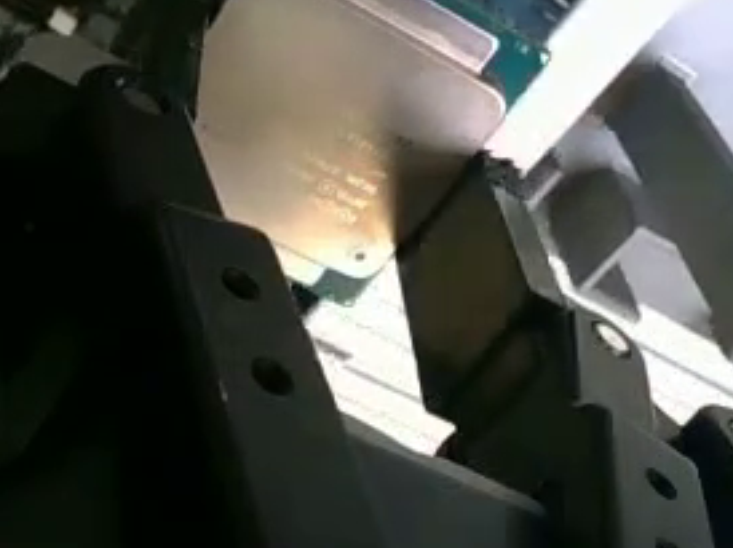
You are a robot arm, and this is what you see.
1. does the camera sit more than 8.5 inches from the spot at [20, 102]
No.
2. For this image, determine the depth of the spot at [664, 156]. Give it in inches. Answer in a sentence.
The camera sees the spot at [664, 156] at a depth of 14.6 inches.
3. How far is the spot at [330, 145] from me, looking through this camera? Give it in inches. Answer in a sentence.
From where the picture was taken, the spot at [330, 145] is about 5.7 inches away.
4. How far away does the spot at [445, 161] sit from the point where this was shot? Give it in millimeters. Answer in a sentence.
The camera sees the spot at [445, 161] at a depth of 149 millimeters.
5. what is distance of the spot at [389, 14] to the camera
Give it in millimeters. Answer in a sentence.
Relative to the camera, the spot at [389, 14] sits at a depth of 135 millimeters.
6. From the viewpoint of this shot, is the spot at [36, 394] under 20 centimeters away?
Yes.
